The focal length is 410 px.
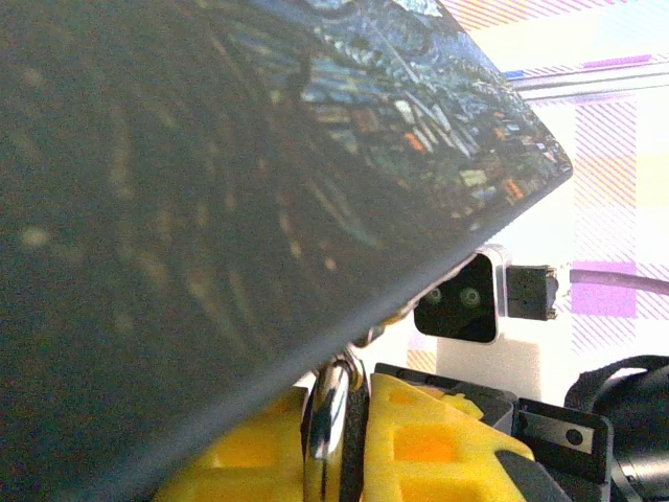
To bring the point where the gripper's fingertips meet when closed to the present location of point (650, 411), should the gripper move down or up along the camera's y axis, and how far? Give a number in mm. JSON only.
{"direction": "down", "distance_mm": 43}

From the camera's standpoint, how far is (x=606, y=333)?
639 millimetres

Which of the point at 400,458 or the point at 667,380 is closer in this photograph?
the point at 400,458

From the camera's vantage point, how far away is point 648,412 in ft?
0.656

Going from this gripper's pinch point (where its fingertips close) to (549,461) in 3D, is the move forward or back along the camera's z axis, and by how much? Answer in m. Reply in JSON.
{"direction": "forward", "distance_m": 0.068}

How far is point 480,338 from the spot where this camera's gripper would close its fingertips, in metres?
0.110

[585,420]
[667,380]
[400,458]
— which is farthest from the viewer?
[667,380]

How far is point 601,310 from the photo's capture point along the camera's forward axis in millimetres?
646

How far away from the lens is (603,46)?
606mm

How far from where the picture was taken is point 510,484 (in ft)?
0.179

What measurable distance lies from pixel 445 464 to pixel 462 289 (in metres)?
0.133

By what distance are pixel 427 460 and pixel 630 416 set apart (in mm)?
194

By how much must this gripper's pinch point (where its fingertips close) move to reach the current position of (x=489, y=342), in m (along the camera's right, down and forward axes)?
(0.069, 0.004, 0.085)

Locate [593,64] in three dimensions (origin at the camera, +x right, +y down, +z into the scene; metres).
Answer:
(0.425, -0.302, 0.651)

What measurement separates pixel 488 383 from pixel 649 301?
603mm

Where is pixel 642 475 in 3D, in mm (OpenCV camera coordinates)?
(147, 105, 191)

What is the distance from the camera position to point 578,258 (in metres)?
0.668

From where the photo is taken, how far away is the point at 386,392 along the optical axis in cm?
8.4

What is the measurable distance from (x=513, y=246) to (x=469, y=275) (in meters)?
0.588

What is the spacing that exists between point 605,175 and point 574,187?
49 millimetres

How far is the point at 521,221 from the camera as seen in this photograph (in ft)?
2.327

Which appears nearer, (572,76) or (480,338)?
(480,338)

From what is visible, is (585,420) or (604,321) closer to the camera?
(585,420)

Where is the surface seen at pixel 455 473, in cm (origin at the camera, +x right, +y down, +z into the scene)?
(1.8, 3.1, 5.8)

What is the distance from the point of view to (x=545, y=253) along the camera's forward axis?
0.688 metres

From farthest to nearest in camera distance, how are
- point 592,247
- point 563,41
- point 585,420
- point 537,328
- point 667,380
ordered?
point 592,247
point 563,41
point 667,380
point 537,328
point 585,420

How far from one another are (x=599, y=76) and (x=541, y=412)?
0.703 m
